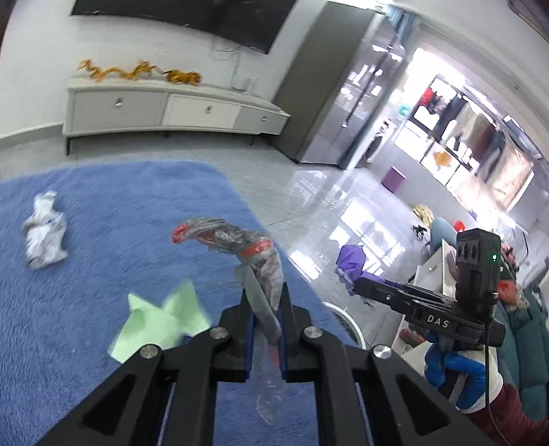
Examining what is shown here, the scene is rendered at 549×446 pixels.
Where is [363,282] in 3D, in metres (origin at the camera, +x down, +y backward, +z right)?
(0.060, -0.216, 0.093)

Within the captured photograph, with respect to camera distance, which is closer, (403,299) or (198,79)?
(403,299)

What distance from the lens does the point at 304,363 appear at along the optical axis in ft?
0.23

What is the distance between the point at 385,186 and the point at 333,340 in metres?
3.92

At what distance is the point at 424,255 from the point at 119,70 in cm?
317.6

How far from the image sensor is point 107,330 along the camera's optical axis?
160mm

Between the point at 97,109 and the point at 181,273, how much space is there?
4.140 feet

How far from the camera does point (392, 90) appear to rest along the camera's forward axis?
2.10m

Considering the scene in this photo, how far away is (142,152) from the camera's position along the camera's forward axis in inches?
47.45

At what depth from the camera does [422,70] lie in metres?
2.34

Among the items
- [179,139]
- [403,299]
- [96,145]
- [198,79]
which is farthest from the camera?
[179,139]

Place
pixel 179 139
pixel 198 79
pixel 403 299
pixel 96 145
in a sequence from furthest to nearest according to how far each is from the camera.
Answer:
pixel 179 139 → pixel 198 79 → pixel 96 145 → pixel 403 299

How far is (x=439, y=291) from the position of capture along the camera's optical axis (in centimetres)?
79.6

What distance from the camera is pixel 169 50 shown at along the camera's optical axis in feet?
3.57

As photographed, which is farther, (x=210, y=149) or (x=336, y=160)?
(x=336, y=160)

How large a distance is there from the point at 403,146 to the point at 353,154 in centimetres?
152.4

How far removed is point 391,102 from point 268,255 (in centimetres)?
306.5

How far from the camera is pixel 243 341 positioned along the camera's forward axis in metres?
0.07

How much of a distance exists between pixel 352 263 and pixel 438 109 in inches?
154.77

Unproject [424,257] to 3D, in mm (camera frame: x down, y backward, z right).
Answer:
(372, -2097, 1670)

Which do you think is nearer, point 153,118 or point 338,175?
point 153,118

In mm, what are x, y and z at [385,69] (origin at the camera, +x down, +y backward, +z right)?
(-1652, -1810, 1205)

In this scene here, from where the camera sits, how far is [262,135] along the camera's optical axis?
226.0 centimetres
